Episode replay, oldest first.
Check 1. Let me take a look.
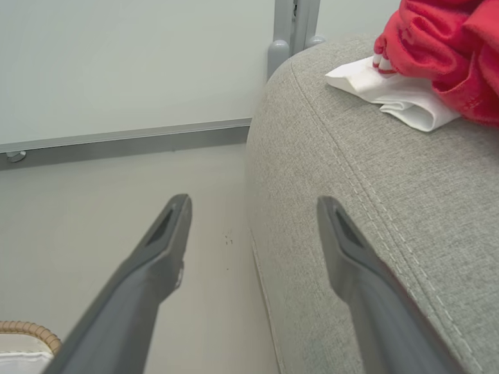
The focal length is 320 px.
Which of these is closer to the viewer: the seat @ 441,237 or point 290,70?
The seat @ 441,237
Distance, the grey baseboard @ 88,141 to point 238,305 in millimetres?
478 mm
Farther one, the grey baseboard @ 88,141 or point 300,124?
The grey baseboard @ 88,141
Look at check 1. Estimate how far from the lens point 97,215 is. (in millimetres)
620 mm
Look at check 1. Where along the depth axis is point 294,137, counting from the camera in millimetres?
262 mm
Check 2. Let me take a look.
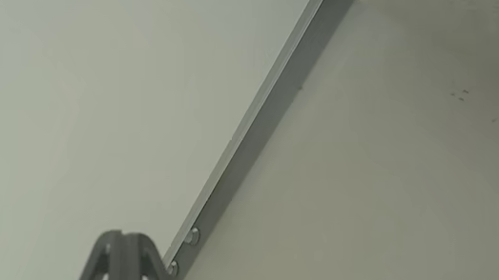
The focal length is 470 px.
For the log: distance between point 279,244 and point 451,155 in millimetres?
293 mm
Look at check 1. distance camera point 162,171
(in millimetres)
714 mm
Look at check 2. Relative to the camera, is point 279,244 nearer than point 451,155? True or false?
False
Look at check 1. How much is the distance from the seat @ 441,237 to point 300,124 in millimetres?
142 mm
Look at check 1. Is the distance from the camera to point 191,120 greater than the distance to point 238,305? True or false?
True
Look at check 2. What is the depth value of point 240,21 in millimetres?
782 mm
